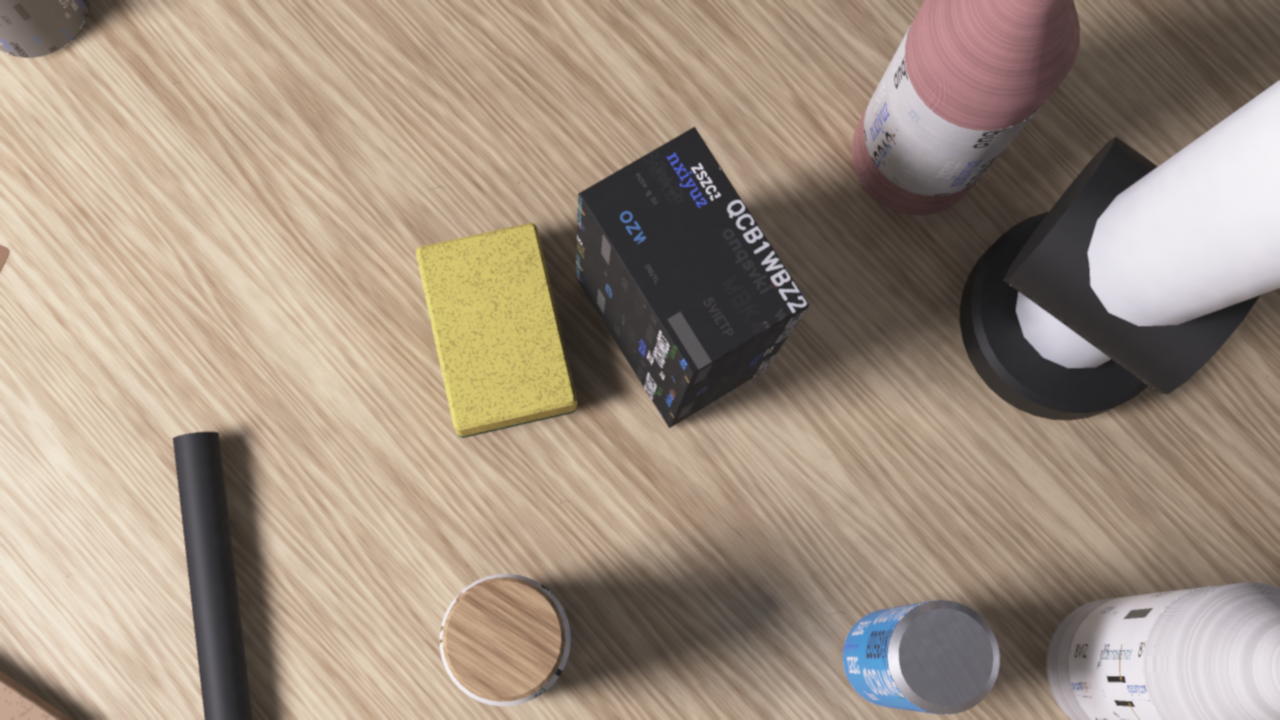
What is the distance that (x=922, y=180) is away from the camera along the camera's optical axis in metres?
0.863

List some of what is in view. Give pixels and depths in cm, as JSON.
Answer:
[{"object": "box", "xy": [683, 276], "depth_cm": 73.7}, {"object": "can", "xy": [922, 657], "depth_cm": 74.4}]

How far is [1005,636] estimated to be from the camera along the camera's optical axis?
2.892 ft

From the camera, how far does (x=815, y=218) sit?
922mm

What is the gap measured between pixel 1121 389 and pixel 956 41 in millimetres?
250

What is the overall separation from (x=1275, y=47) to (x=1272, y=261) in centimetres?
44.3

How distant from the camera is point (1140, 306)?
719 mm

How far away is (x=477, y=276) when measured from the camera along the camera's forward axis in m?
0.873

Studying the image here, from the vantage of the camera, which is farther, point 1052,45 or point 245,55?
point 245,55

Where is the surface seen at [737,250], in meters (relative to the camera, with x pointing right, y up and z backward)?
(0.045, 0.051, -0.741)

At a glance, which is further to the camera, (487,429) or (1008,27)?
(487,429)

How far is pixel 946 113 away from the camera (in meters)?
0.770

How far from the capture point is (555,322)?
0.870 meters

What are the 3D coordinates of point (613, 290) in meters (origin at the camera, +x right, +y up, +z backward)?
(-0.013, 0.035, -0.805)

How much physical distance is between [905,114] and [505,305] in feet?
0.778

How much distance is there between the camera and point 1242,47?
3.128 feet

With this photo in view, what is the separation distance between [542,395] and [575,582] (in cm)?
10.6

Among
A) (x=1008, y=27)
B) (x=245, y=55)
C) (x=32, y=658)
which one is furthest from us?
(x=245, y=55)
